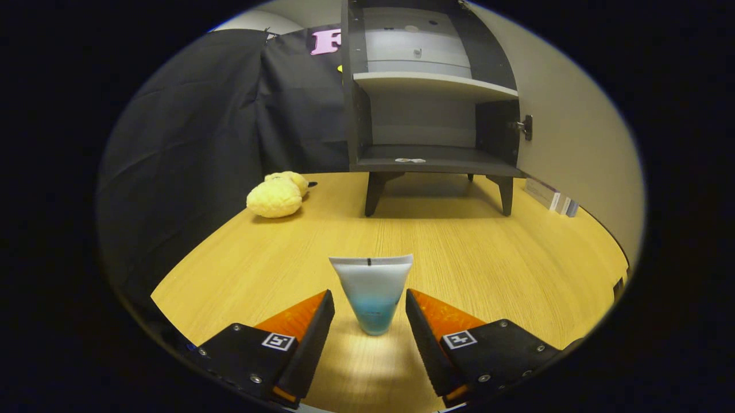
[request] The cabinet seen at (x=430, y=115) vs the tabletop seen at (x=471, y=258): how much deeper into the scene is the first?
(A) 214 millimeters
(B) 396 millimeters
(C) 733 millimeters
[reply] A
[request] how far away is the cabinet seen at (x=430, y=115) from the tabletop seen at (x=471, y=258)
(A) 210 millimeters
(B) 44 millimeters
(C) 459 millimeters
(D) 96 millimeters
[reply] C
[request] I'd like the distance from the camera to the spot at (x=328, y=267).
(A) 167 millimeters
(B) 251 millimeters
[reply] B
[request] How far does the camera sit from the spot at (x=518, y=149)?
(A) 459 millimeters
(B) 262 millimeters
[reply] B
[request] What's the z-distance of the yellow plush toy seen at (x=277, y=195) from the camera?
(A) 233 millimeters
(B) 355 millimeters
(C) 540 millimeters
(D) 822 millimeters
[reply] B
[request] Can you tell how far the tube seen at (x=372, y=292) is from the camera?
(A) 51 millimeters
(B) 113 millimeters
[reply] B
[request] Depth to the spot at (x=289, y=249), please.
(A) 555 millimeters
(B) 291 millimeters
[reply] B
